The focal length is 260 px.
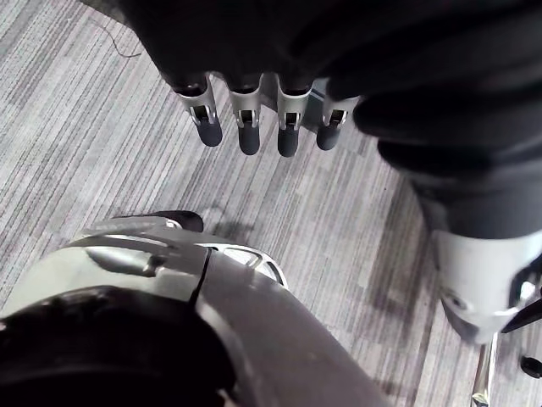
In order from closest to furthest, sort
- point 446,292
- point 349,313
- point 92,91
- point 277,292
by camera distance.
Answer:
point 446,292, point 277,292, point 92,91, point 349,313

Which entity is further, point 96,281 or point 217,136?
point 217,136

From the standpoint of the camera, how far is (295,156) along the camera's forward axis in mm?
616

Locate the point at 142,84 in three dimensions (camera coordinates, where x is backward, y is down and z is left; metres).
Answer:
(-0.536, -0.262, 0.282)

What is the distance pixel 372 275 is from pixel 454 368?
362 mm

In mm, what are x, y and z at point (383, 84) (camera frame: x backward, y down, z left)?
(-61, -30, -25)

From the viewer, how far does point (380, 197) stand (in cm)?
67.1

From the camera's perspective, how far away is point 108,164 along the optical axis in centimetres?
50.8

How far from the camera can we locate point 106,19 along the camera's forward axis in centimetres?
52.5

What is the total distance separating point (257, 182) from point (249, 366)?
510 millimetres

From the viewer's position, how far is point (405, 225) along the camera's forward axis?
68.5 cm

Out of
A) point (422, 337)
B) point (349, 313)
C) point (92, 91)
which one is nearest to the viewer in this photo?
point (92, 91)

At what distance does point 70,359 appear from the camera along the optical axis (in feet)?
0.28

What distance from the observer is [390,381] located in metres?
0.64

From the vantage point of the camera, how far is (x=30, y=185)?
0.47 meters

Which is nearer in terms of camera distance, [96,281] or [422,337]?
[96,281]

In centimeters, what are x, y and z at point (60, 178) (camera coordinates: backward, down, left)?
(-48.4, -6.1, 41.0)

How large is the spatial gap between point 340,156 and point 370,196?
0.422 feet

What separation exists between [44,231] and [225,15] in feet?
1.93

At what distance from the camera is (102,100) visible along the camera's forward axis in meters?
0.51

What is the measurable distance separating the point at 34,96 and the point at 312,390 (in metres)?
0.67

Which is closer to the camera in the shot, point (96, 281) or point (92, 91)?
point (96, 281)

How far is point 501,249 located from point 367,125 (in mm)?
58
